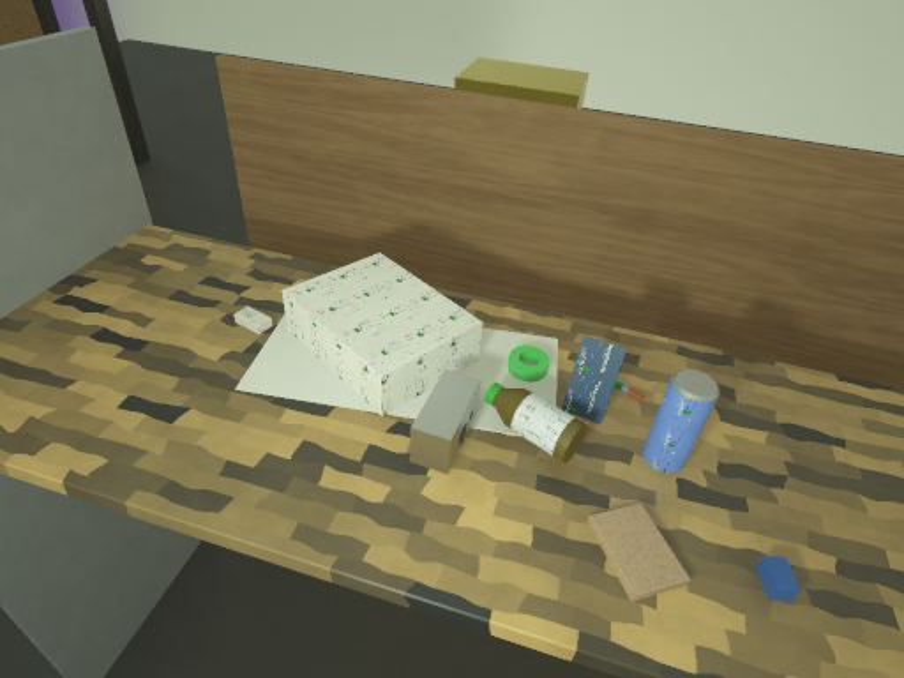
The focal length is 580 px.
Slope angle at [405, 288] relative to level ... 0 degrees
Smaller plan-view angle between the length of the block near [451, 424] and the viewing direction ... 18 degrees
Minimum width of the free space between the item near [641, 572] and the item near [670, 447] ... 6.6 cm
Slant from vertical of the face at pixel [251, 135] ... 0 degrees
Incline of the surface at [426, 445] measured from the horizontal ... 90 degrees
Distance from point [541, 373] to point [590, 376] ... 8.5 cm
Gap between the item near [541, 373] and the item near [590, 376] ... 4.4 cm
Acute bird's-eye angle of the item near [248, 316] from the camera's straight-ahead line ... 61 degrees
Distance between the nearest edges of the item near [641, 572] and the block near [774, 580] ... 8.2 cm
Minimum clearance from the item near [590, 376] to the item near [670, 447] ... 6.2 cm
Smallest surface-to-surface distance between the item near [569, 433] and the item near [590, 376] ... 4.5 cm
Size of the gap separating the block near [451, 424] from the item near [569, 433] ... 0.8 cm
